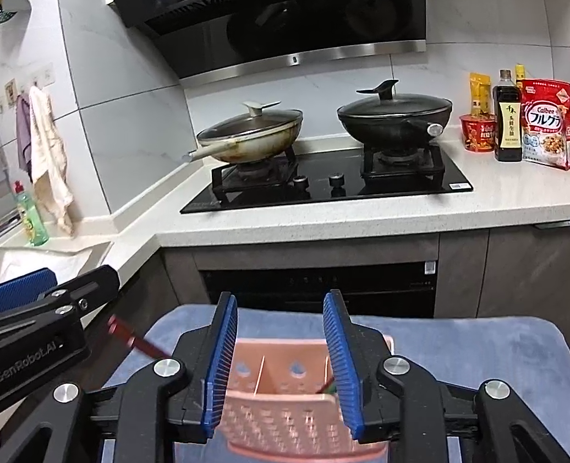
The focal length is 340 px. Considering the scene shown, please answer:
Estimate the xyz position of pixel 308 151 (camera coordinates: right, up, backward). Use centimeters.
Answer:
(8.5, 28.9, -121.6)

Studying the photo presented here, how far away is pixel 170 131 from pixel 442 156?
3.038ft

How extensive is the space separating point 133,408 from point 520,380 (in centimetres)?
46.5

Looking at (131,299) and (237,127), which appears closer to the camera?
(131,299)

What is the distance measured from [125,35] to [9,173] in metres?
0.619

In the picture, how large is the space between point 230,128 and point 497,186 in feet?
2.404

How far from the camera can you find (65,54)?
65.1 centimetres

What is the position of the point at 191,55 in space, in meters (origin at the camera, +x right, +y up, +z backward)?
(-0.325, 0.611, -1.048)

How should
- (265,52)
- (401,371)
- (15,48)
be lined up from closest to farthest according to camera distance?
(401,371), (15,48), (265,52)

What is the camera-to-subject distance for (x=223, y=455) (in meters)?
0.340

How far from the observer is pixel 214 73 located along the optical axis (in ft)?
3.675

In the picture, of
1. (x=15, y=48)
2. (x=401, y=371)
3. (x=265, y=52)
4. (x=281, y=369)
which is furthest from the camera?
(x=265, y=52)

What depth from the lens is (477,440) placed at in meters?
0.060

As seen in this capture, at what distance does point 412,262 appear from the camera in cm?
73.2

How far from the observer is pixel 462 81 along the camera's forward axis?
1002mm

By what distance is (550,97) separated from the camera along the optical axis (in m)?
0.692

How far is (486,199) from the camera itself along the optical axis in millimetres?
667

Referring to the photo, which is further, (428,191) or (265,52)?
(265,52)

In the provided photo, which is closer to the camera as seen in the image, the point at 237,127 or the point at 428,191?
the point at 428,191

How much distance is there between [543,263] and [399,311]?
1.295 ft

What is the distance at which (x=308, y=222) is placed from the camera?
2.389 feet

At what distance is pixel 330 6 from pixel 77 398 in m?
1.092

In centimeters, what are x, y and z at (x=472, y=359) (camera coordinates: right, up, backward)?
(25.8, -17.8, -39.5)
